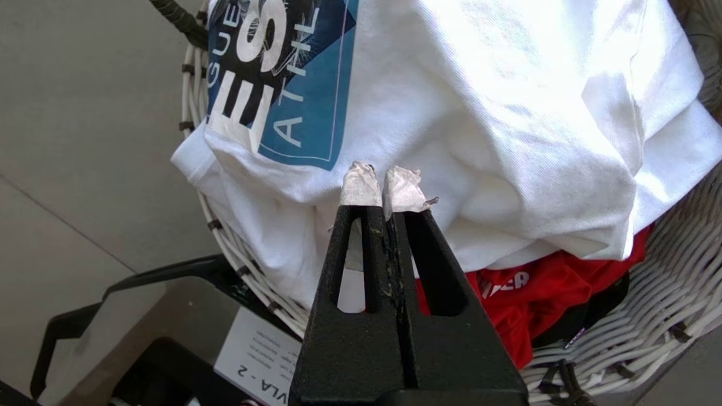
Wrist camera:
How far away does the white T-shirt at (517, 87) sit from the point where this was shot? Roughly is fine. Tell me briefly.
From where the picture was taken, the white T-shirt at (517, 87) is about 0.17 meters away.
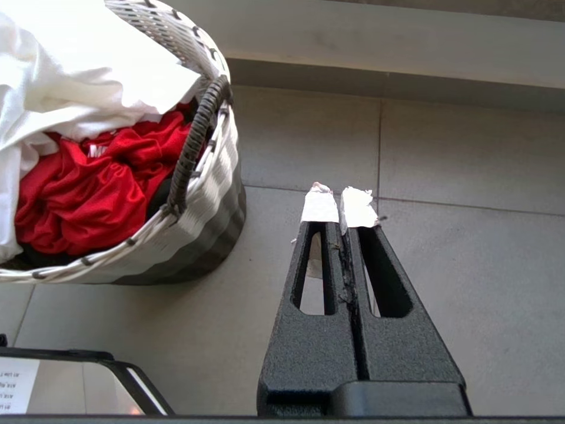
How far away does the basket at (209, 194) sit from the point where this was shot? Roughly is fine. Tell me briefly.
From where the picture was taken, the basket at (209, 194) is about 0.42 meters away.
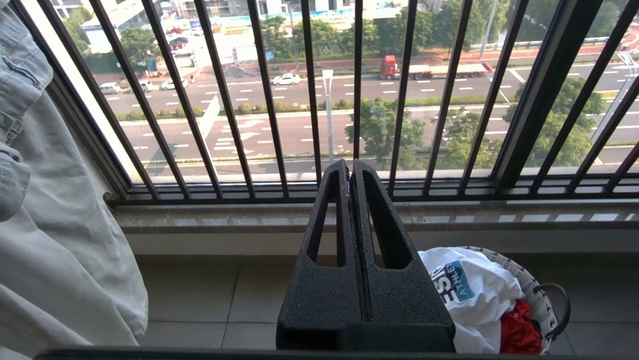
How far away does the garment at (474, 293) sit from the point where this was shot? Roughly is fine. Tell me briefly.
From where the picture was taken, the garment at (474, 293) is about 0.80 meters away.
